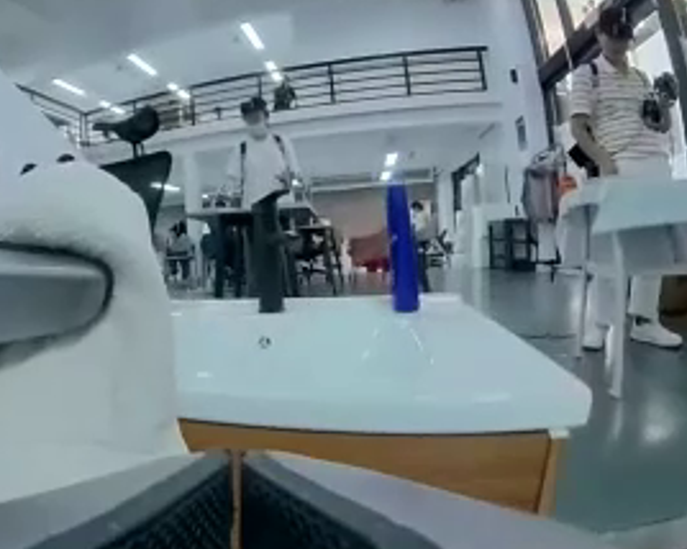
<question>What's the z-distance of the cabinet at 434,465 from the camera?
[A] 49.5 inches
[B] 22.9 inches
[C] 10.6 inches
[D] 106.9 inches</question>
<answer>[C]</answer>
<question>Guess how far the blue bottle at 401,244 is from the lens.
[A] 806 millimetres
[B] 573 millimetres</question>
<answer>[B]</answer>
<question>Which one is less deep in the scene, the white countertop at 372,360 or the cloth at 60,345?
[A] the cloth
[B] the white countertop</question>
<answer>[A]</answer>
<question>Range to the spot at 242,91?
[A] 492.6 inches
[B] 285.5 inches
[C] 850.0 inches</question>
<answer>[B]</answer>
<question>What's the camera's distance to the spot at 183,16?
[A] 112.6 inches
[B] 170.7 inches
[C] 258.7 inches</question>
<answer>[C]</answer>
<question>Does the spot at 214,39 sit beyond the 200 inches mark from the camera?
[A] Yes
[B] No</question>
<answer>[A]</answer>
